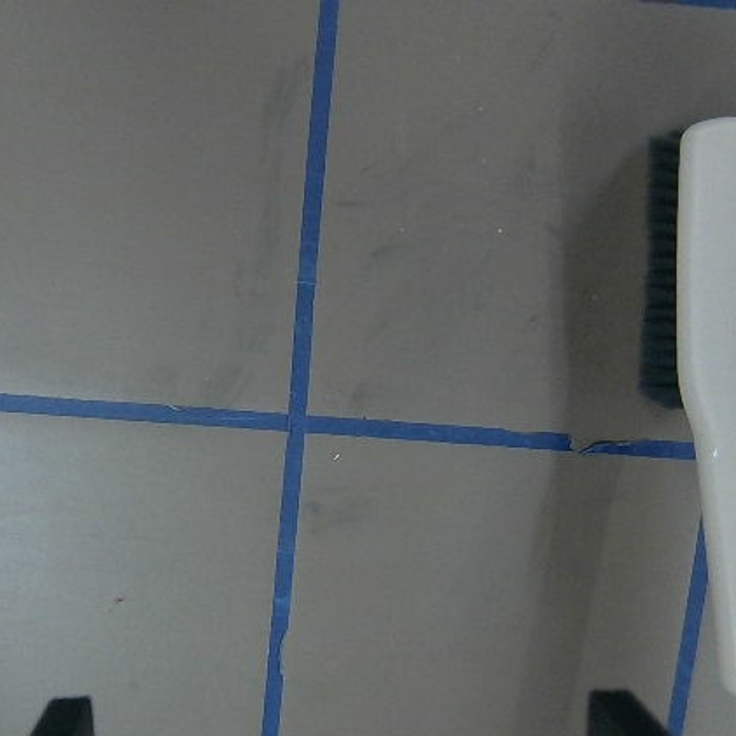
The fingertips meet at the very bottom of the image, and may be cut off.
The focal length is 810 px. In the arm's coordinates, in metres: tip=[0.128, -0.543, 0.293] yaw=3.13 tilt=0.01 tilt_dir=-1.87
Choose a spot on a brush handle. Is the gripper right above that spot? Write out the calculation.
Brush handle: pixel (721, 149)
Where the gripper would land: (298, 480)
Error right in the image ≈ 0.200 m
Error up in the image ≈ 0.164 m
Image right, in the arm's axes = (cos(yaw), sin(yaw)) = (cos(3.13), sin(3.13)) = (-1.000, 0.012)
Image up, in the arm's axes = (-sin(yaw), cos(yaw)) = (-0.012, -1.000)
Move = error right × image right + error up × image up = 0.200 × (-1.000, 0.012) + 0.164 × (-0.012, -1.000) = (-0.202, -0.162) m
Target = tip + move = (0.128, -0.543) + (-0.202, -0.162) = (-0.074, -0.705) m
Distance to move = √((-0.202)² + (-0.162)²) = 0.259 m
Lined up (within 0.02 m)? 0.259 ≥ 0.02, so no
